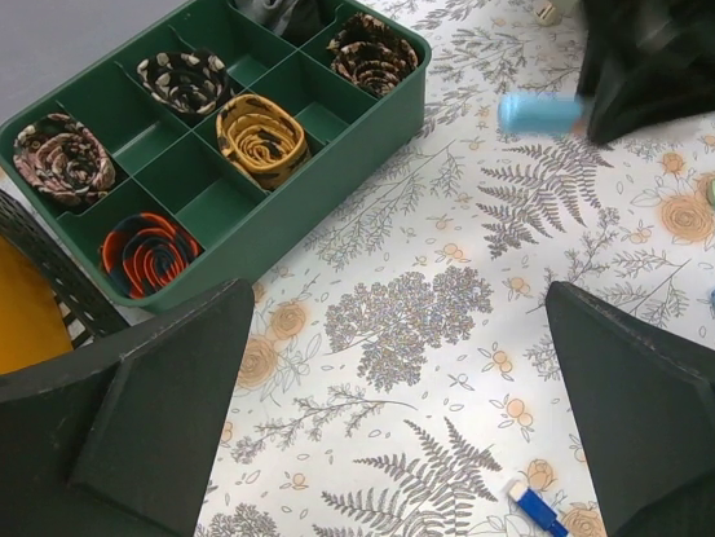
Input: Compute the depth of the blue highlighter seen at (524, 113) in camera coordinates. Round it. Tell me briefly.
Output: Looking through the camera, the blue highlighter seen at (524, 113) is about 0.28 m away.
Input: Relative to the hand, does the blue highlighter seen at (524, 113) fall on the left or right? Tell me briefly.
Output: With the gripper as reference, the blue highlighter seen at (524, 113) sits to the right.
